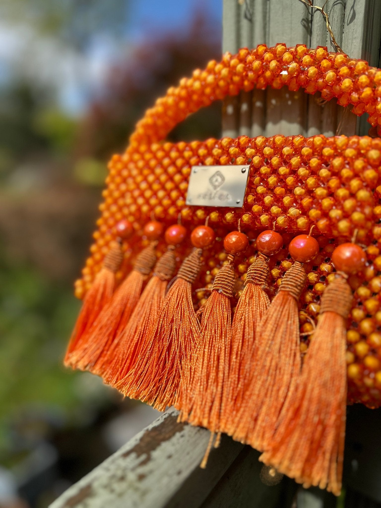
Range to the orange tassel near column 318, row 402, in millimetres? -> 170 millimetres
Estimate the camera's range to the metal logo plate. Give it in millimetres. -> 231 millimetres
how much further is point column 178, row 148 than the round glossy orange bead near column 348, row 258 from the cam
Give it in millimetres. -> 72 millimetres
